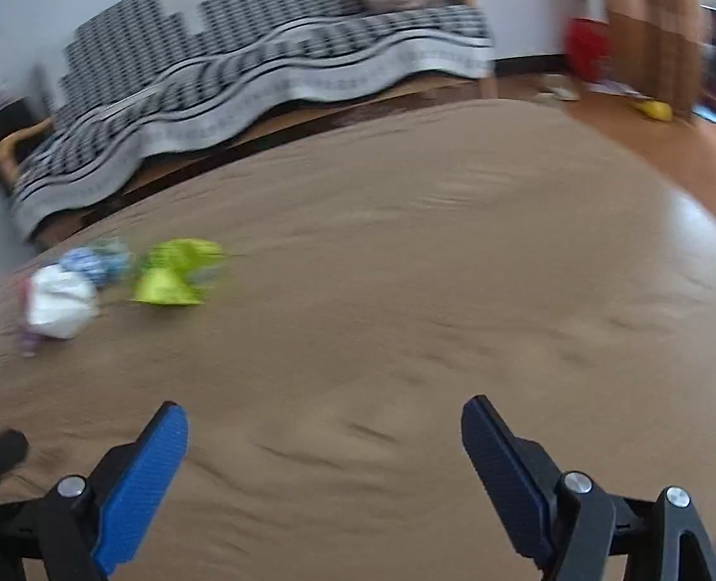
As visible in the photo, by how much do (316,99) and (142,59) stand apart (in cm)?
84.4

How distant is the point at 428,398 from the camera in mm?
196

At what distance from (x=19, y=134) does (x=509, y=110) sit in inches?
60.52

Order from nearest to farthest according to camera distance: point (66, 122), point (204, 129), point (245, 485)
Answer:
point (245, 485) → point (204, 129) → point (66, 122)

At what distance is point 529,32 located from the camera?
1590 mm

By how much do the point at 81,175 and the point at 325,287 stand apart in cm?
109.2

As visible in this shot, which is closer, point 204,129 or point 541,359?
point 541,359

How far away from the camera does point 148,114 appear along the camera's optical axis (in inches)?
35.72

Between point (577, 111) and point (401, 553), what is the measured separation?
1.745m

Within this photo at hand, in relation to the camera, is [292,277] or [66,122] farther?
[66,122]

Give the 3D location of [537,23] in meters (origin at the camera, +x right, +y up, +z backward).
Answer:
(0.978, 1.411, -1.555)

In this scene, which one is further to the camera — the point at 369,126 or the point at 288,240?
the point at 369,126

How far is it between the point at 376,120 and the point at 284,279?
0.283 metres

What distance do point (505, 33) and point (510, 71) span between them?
21.4 centimetres

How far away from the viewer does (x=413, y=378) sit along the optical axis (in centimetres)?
20.7

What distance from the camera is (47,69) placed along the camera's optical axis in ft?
3.536

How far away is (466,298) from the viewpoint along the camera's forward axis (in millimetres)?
237

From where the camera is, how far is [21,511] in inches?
2.07

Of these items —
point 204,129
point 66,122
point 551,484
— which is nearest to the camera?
point 551,484

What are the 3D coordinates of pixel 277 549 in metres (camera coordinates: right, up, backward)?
(-0.036, -0.122, -0.153)

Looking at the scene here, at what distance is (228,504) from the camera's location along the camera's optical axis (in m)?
0.173

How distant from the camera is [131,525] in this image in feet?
0.206

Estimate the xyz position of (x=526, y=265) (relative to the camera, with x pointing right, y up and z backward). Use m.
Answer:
(0.113, 0.017, -0.245)
